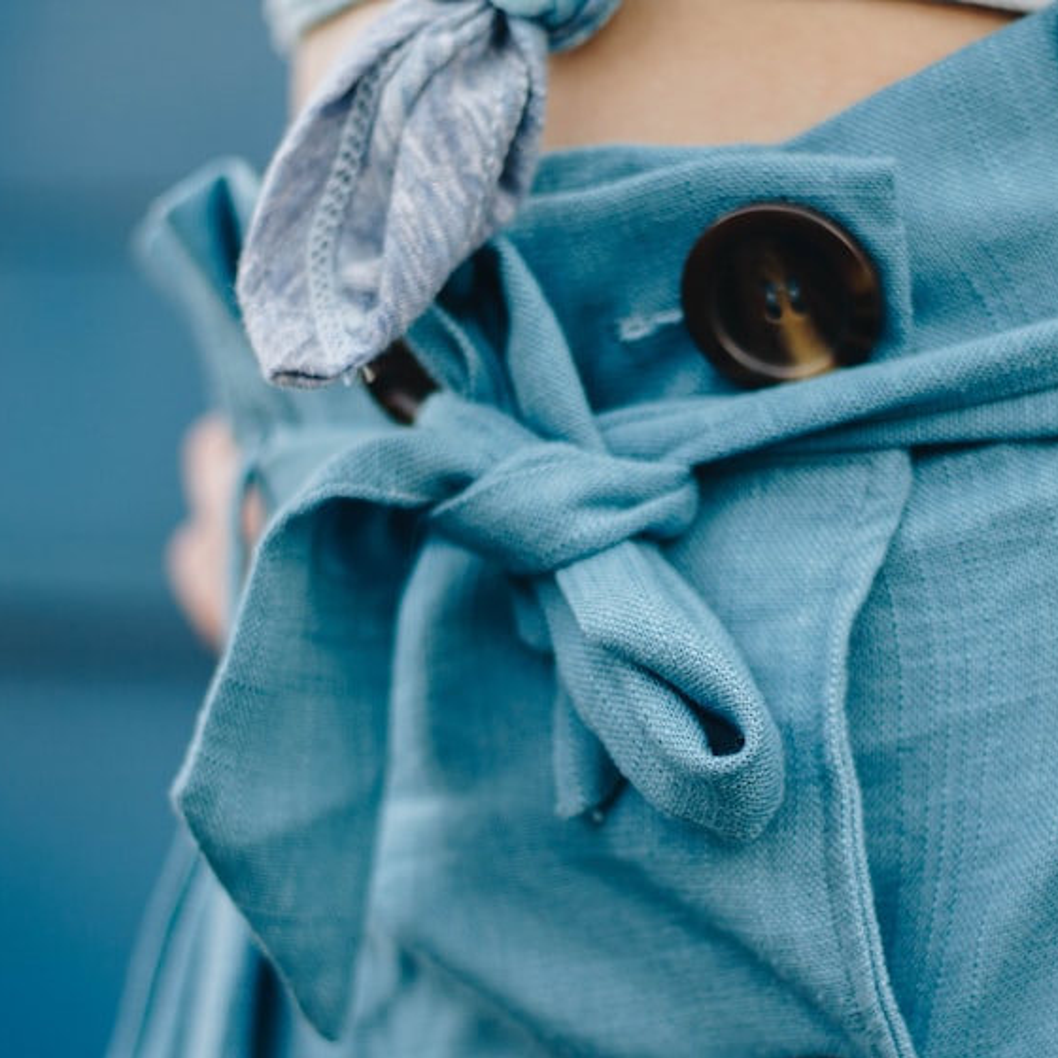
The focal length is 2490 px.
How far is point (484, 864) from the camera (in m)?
0.364
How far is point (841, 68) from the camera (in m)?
0.347
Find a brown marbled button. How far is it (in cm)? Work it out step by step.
Location: (781, 295)
Endpoints: (681, 278), (883, 312)
Apparent span = sqrt((883 - 681)^2 + (312 - 278)^2) = 205 px
Actual span: about 2.8 cm
Distance = focal length * actual span / apparent span = 2490 * 2.8 / 205 = 34.0 cm
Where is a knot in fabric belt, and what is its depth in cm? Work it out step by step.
Location: (545, 494)
Endpoints: (409, 452), (688, 524)
Apparent span = sqrt((688 - 409)^2 + (524 - 452)^2) = 288 px
Actual span: about 3.9 cm
Distance = focal length * actual span / apparent span = 2490 * 3.9 / 288 = 33.7 cm
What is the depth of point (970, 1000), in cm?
32.4
